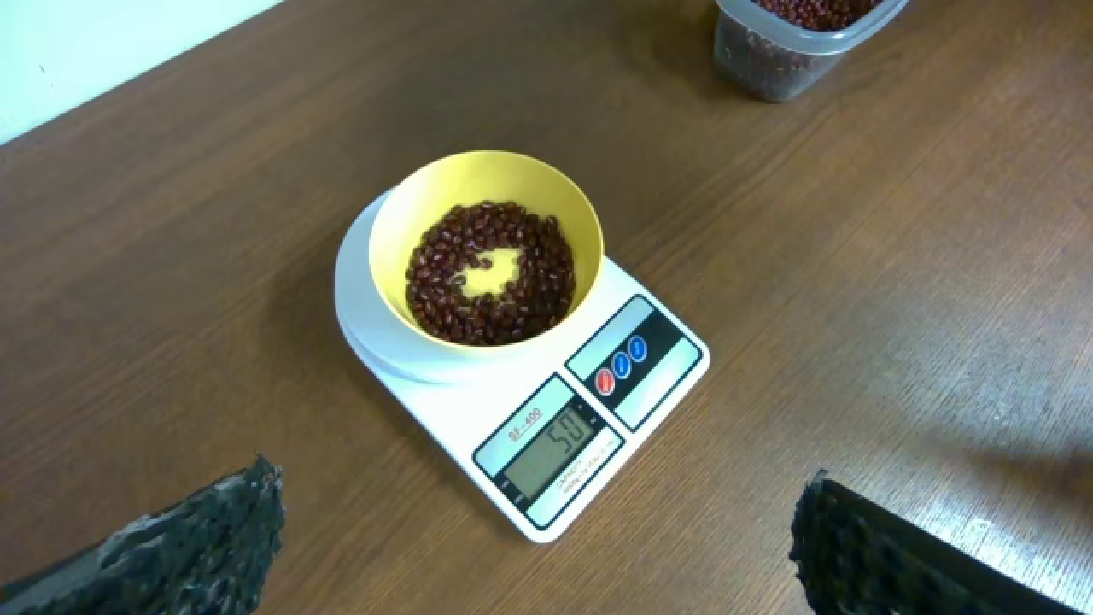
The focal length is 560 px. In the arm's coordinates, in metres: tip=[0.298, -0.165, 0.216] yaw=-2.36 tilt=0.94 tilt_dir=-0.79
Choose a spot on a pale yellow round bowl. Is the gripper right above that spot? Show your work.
Pale yellow round bowl: at (468, 178)
Going straight down, the gripper lands at: (545, 566)
Offset right in the picture ~ -0.045 m
Offset up in the picture ~ 0.201 m
Picture right, in the arm's axes = (cos(yaw), sin(yaw)) = (cos(-2.36), sin(-2.36)) = (-0.710, -0.704)
Picture up, in the arm's axes = (-sin(yaw), cos(yaw)) = (0.704, -0.710)
Move = offset right * picture right + offset up * picture up = -0.045 * (-0.710, -0.704) + 0.201 * (0.704, -0.710) = (0.173, -0.111) m
Target = tip + move = (0.298, -0.165) + (0.173, -0.111) = (0.471, -0.276) m
Length of the move = sqrt(0.173**2 + (-0.111)**2) = 0.206 m
Lined up (within 0.02 m)? 0.206 >= 0.02, so no
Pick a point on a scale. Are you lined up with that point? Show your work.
Scale: at (540, 419)
Going straight down, the gripper lands at: (545, 566)
Offset right in the picture ~ -0.003 m
Offset up in the picture ~ 0.074 m
Picture right, in the arm's axes = (cos(yaw), sin(yaw)) = (cos(-2.36), sin(-2.36)) = (-0.710, -0.704)
Picture up, in the arm's axes = (-sin(yaw), cos(yaw)) = (0.704, -0.710)
Move = offset right * picture right + offset up * picture up = -0.003 * (-0.710, -0.704) + 0.074 * (0.704, -0.710) = (0.054, -0.050) m
Target = tip + move = (0.298, -0.165) + (0.054, -0.050) = (0.352, -0.215) m
Length of the move = sqrt(0.054**2 + (-0.050)**2) = 0.074 m
Lined up (within 0.02 m)? 0.074 >= 0.02, so no
